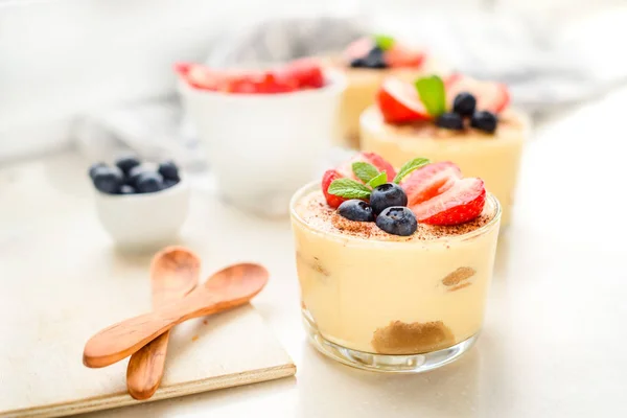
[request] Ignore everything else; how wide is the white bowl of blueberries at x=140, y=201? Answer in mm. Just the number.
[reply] 55
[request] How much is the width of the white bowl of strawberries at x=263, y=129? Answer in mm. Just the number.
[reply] 89
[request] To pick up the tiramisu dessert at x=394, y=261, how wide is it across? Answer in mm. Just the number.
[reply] 85
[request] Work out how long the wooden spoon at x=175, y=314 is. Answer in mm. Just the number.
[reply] 89
